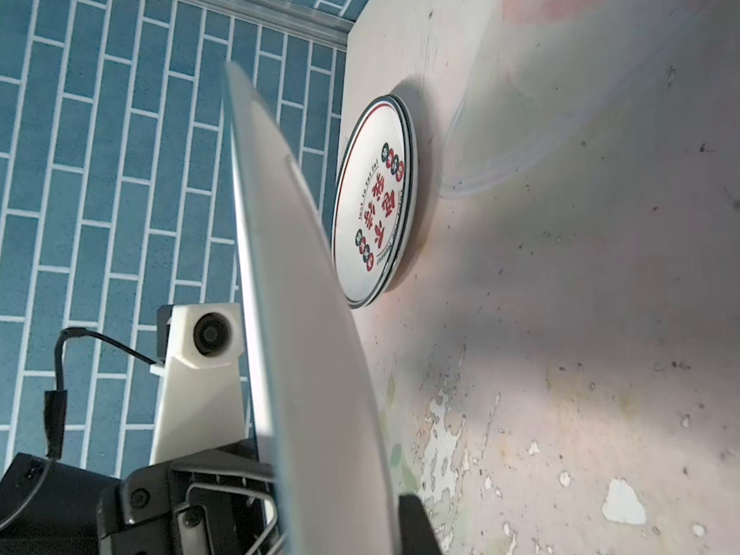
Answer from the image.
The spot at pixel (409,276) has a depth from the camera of 398 mm.
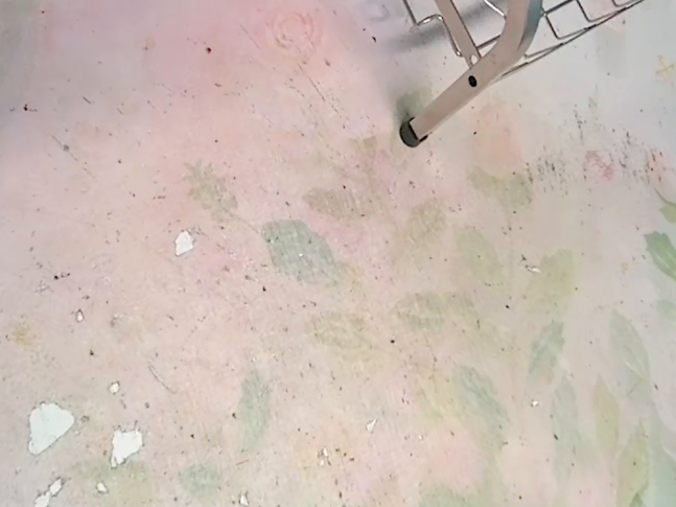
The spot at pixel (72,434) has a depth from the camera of 334 mm.
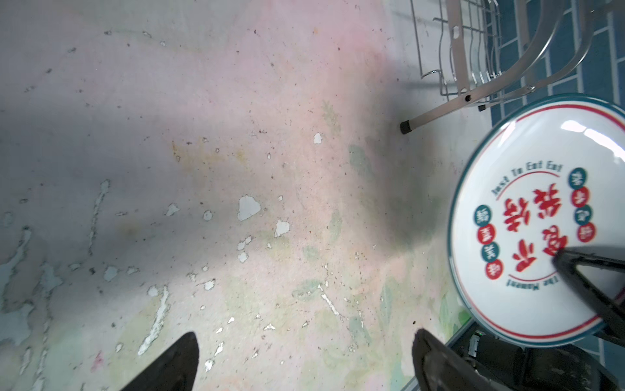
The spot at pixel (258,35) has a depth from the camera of 188 mm.
